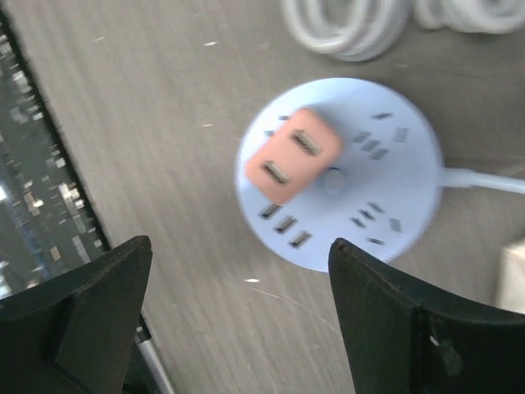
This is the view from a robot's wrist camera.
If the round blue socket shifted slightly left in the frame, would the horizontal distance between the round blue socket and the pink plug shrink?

yes

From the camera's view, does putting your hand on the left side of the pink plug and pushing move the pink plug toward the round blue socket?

yes

